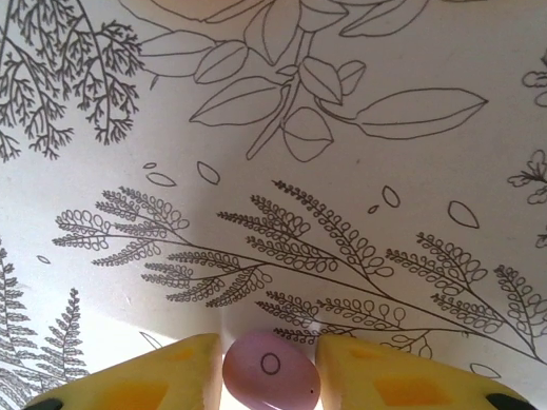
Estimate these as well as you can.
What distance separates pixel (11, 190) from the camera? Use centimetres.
9.0

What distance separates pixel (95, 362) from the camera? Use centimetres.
10.8

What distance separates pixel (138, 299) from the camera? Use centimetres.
9.6

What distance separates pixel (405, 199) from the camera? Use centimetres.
7.5

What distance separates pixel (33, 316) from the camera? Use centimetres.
10.5

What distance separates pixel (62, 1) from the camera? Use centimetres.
7.1

